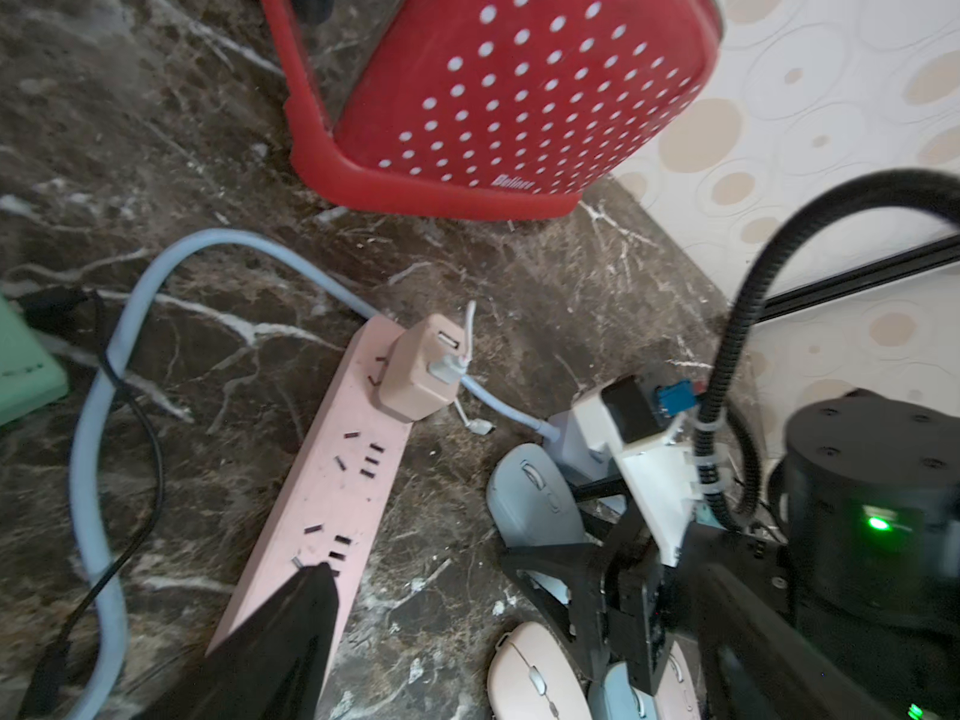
would the gripper's fingertips end up beyond the pink adapter after going 20 centimetres forward?
yep
If the robot picked up the pink power strip and carried it over to the pink adapter, would it move up or down in the image?
up
From the camera's view, does the gripper sit left or right of the pink power strip?
right
Which lateral direction in the image, right or left, should the pink adapter be shifted to align with the gripper?
right
